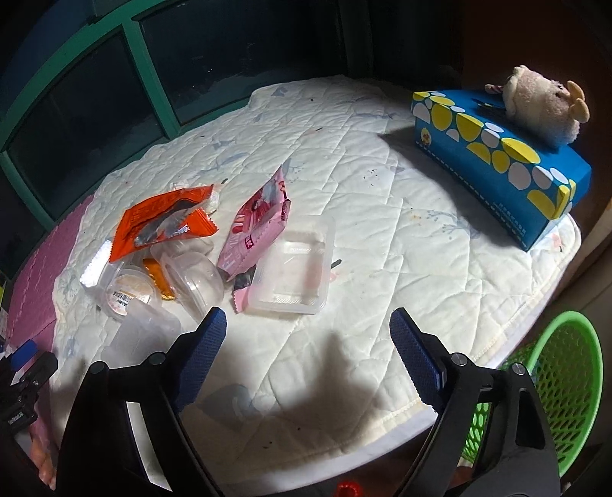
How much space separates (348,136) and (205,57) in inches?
19.02

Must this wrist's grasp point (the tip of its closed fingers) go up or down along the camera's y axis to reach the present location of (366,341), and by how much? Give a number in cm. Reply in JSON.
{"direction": "down", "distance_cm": 3.2}

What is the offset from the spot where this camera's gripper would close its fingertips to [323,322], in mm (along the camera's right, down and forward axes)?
(10, 21, 46)

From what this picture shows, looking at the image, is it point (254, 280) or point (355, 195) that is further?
point (355, 195)

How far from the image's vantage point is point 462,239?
0.192 metres

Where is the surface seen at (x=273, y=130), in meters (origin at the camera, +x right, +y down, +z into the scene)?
(-0.065, -0.221, 0.404)

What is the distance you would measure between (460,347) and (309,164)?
0.903 ft

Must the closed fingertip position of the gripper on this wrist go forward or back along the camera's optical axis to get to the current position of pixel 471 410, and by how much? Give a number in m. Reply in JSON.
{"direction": "back", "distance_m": 0.086}

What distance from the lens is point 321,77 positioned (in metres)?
0.609

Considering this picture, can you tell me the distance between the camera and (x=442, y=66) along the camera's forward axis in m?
0.378

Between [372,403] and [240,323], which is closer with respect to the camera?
[372,403]

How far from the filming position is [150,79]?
39.0cm

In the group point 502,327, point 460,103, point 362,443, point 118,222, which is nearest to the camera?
point 362,443

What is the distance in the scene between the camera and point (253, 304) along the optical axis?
7.67 inches

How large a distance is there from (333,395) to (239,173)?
1.013 feet

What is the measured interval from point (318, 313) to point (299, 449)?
10.8 cm

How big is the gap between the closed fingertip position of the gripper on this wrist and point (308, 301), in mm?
60

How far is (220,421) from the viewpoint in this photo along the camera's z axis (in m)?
0.133

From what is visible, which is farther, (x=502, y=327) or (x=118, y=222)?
(x=118, y=222)

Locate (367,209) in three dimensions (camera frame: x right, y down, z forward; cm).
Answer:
(6.1, -3.9, 23.8)

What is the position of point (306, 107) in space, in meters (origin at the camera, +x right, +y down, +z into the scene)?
(-0.003, -0.308, 0.455)

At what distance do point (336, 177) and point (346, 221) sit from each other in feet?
0.247

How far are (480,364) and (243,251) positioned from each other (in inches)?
7.94

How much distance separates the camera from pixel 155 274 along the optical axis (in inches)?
7.62

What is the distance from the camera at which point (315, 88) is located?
0.522 m

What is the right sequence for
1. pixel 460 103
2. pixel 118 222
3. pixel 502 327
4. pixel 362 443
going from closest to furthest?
pixel 362 443, pixel 502 327, pixel 460 103, pixel 118 222

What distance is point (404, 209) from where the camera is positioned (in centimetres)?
22.7
